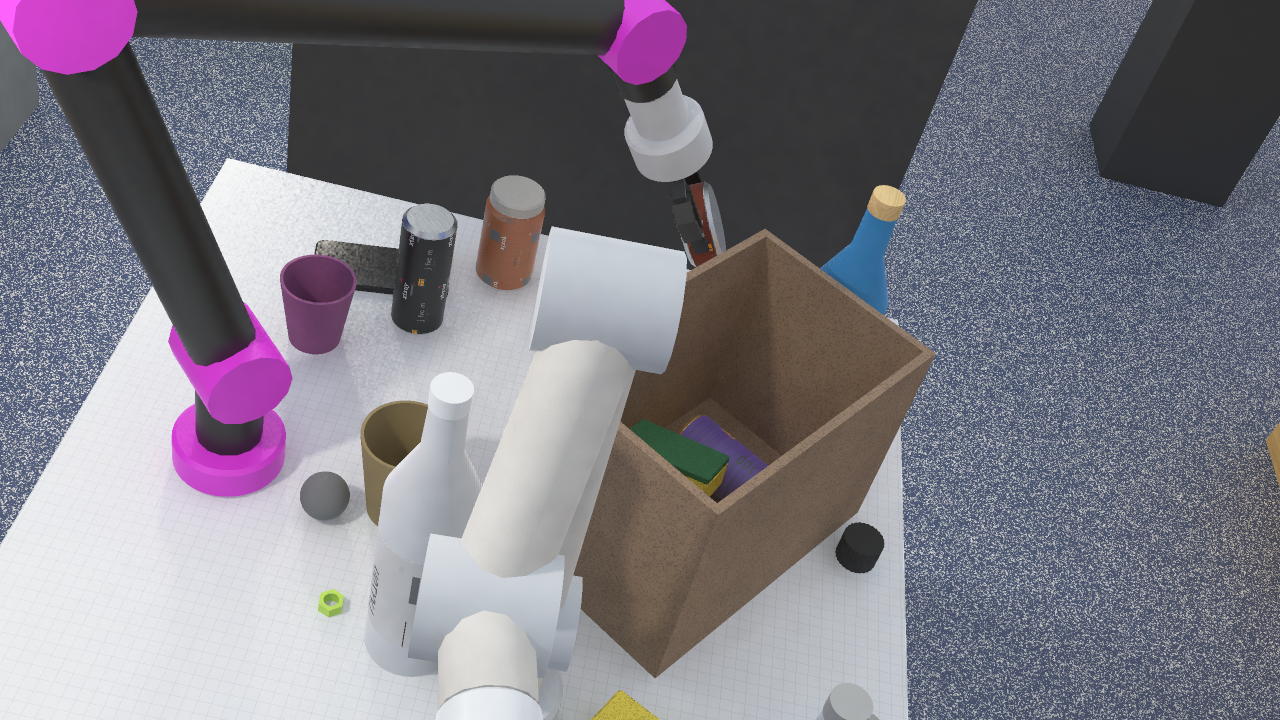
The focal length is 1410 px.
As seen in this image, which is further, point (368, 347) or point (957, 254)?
point (957, 254)

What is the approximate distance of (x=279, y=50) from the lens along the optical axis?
2975mm

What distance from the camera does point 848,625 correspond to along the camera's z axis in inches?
50.47

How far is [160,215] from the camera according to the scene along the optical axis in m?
1.003

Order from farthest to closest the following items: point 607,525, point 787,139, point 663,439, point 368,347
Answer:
point 787,139
point 368,347
point 663,439
point 607,525

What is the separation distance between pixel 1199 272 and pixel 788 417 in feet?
6.708

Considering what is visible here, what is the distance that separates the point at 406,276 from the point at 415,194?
57.2 cm

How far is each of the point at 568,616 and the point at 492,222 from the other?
0.540 meters

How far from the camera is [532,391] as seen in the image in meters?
0.798

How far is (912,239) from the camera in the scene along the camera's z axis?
116.70 inches

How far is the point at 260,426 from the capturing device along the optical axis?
123.4cm

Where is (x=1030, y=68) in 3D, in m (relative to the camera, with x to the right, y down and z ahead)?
(0.997, -0.745, 3.605)

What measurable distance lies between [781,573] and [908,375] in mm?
229

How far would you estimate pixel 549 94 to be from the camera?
70.66 inches

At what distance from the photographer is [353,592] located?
1.196m

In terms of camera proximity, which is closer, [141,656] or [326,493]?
[141,656]

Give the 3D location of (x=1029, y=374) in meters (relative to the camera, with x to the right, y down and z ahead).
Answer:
(0.753, 0.028, 2.727)
